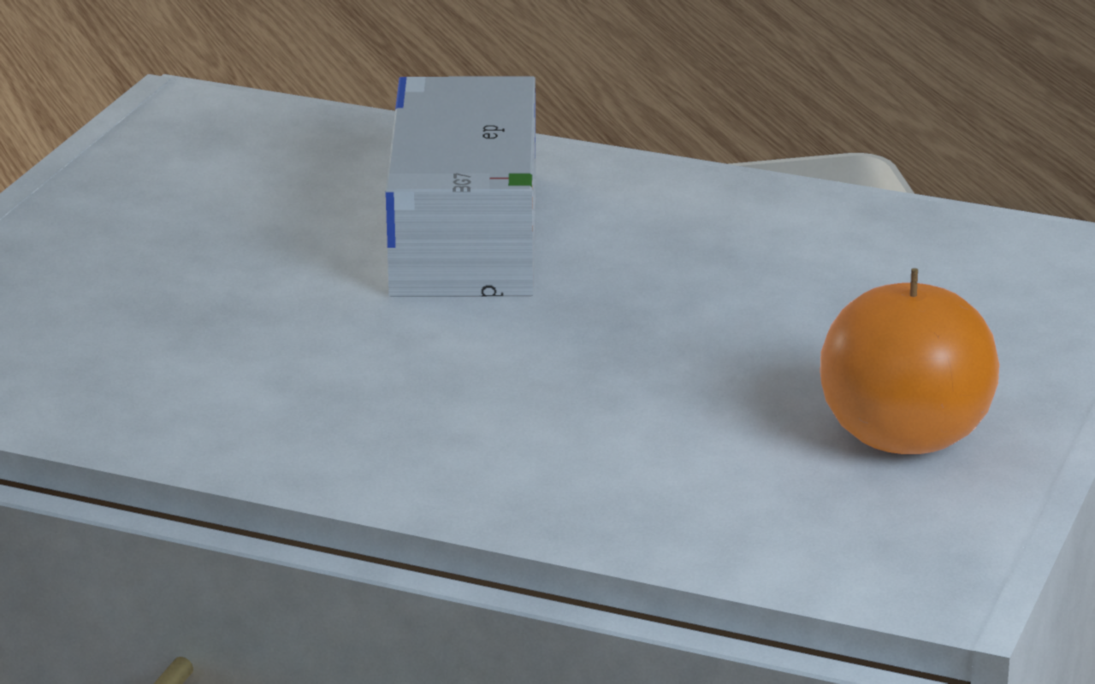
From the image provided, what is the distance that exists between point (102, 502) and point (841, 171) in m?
0.906

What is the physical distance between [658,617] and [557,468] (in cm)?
15.1

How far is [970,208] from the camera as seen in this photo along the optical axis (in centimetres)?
130.6

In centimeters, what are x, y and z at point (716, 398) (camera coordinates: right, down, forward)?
(6.2, 2.1, 116.9)

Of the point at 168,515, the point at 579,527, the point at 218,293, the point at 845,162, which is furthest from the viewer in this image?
the point at 845,162

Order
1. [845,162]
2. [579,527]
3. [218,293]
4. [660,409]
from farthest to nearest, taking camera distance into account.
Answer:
[845,162] → [218,293] → [660,409] → [579,527]

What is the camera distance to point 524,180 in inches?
48.21

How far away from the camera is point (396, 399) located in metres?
1.169

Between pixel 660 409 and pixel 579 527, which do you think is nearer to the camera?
pixel 579 527

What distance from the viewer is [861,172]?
2139mm

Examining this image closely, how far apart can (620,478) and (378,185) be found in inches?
10.07

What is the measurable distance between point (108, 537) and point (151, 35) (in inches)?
53.20

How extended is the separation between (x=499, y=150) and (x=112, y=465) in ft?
0.706

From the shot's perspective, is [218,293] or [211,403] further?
[218,293]

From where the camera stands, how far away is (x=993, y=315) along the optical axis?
48.21 inches

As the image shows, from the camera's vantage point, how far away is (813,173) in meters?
2.134

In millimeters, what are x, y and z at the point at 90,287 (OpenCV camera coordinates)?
(-179, -21, 1249)

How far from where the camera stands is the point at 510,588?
1275 mm

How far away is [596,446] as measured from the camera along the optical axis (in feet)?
3.736

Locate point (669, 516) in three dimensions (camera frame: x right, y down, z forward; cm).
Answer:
(4.2, 6.0, 109.7)

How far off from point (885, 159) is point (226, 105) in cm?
81.4

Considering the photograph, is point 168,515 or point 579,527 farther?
point 168,515

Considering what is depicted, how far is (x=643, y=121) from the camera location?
2.288 metres
